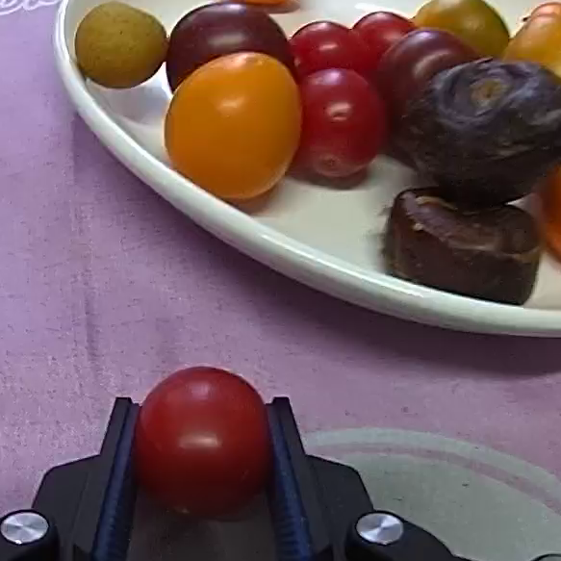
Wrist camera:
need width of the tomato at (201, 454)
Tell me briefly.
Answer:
Something like 0.025 m.
